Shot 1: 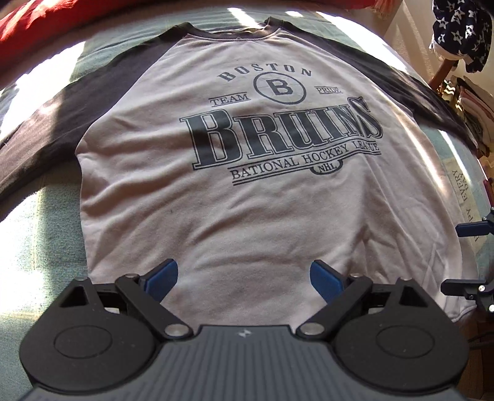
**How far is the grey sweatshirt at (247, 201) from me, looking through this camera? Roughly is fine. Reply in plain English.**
Roughly 18 cm from the viewpoint.

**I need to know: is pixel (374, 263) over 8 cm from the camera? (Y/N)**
Y

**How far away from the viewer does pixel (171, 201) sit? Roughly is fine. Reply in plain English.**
About 18 cm.

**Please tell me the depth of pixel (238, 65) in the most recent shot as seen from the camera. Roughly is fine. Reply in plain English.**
It's 25 cm away.

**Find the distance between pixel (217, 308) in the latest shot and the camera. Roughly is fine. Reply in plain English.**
I'd say 15 cm.

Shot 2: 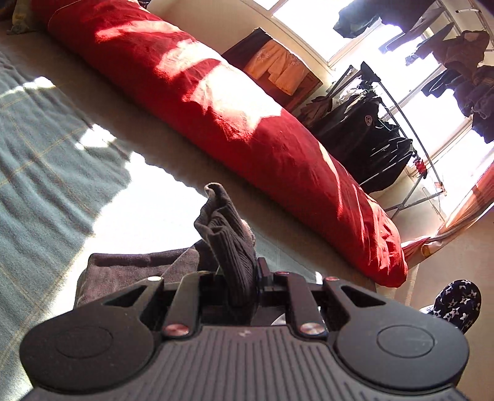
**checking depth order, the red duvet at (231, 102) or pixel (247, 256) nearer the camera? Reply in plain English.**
Going with pixel (247, 256).

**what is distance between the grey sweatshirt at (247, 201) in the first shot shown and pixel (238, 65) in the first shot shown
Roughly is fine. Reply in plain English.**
It comes to 19 cm.

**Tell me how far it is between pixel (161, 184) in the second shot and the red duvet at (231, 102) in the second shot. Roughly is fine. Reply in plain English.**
Around 30 cm.

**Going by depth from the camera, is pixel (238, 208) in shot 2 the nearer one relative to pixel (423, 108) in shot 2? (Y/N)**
Y

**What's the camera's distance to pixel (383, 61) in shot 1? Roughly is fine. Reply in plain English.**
Looks like 34 cm.

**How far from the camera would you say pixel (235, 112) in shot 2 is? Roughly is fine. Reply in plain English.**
It's 53 cm away.

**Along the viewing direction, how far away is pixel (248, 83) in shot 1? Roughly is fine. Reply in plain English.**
Depth: 23 cm.

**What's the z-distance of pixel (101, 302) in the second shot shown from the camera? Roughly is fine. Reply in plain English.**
About 7 cm.

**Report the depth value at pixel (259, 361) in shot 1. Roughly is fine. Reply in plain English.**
I'd say 5 cm.

